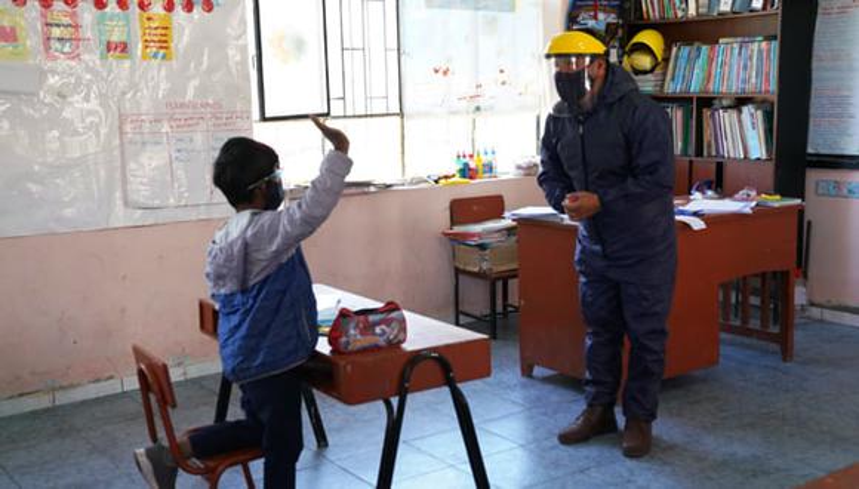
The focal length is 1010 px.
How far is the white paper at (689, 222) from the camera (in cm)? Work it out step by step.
Endpoints: (674, 218), (707, 226)
Actual size ≈ 14.6 cm
Size in the image = √((707 − 674)² + (226 − 218)²) = 34 px
Depth = focal length × actual size / size in the image = 1010 × 14.6 / 34 = 433.7 cm
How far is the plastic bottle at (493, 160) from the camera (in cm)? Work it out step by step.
Endpoints: (491, 148), (493, 176)
Actual size ≈ 17.6 cm
Size in the image = √((493 − 491)² + (176 − 148)²) = 28 px
Depth = focal length × actual size / size in the image = 1010 × 17.6 / 28 = 634.9 cm
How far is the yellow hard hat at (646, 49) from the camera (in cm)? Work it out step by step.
Endpoints: (643, 28), (643, 74)
Actual size ≈ 28.7 cm
Size in the image = 74 − 28 = 46 px
Depth = focal length × actual size / size in the image = 1010 × 28.7 / 46 = 630.2 cm
